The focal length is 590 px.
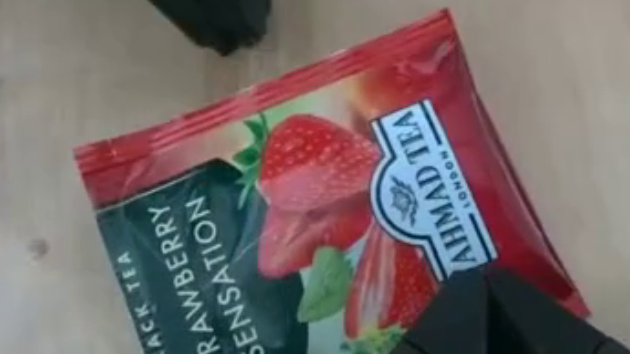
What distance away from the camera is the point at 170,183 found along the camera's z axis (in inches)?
4.45

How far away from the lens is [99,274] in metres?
0.120

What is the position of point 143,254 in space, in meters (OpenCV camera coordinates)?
(-0.029, 0.014, 0.110)

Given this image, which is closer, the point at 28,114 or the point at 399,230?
the point at 399,230

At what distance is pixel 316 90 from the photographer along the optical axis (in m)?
0.113

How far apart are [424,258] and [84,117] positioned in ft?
0.252

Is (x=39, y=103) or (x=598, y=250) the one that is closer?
(x=598, y=250)

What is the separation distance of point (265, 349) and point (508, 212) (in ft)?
0.158

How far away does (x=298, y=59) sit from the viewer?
12.5 centimetres

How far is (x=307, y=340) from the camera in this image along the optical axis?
0.336ft

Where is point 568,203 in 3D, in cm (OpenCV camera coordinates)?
(4.7, 0.5, 10.3)

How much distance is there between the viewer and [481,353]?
0.227ft

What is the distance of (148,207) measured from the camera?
0.369 feet

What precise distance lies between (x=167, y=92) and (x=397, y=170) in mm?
53

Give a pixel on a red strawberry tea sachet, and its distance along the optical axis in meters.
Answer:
(293,238), 0.107 meters

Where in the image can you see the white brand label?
(428, 221)

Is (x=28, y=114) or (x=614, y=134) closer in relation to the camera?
(x=614, y=134)

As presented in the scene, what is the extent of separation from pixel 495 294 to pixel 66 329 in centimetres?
7.9

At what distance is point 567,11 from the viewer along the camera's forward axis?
0.114 meters
